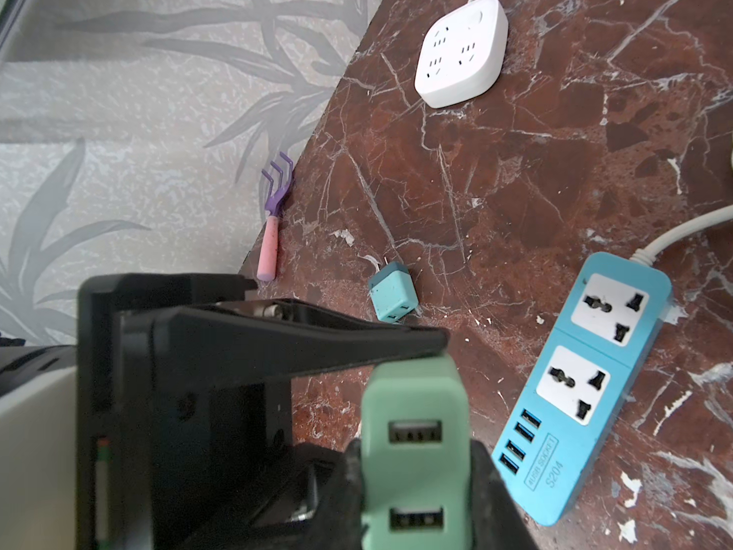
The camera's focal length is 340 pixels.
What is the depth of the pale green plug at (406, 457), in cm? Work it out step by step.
Physical span ≈ 2.5 cm
Endpoints: (361, 458), (469, 456)
Span in pixels = √((469 - 361)² + (458 - 456)²) = 108 px
Depth = focal length × physical span / span in pixels = 340 × 2.5 / 108 = 7.9 cm
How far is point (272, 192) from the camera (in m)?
0.607
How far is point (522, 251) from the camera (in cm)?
28.8
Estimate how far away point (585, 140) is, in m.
0.281
